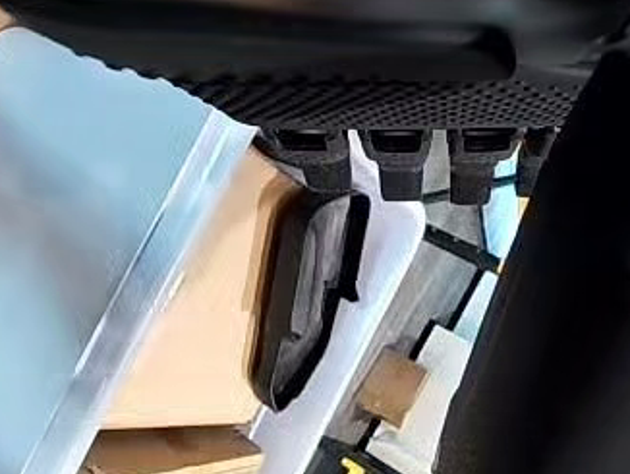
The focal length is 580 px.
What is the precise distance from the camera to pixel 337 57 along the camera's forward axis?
6.3cm

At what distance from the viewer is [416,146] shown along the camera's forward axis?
0.147 m

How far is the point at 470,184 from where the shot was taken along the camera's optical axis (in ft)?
0.525

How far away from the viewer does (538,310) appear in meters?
0.058

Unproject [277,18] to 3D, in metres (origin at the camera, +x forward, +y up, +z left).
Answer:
(0.057, 0.020, 0.003)

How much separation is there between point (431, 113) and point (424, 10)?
37 mm

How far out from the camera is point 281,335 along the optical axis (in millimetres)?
633

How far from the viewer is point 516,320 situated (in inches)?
2.40

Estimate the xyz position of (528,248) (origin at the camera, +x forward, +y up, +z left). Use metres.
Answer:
(0.060, -0.001, -0.023)

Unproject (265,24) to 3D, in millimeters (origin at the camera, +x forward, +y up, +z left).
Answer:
(58, 20, 4)

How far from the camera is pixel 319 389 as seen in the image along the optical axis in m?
0.702

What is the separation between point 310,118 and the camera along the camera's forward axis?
0.102 meters

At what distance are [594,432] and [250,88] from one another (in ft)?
0.206

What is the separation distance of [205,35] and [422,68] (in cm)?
2.3

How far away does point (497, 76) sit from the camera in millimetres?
68

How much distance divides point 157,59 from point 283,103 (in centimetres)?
2.6
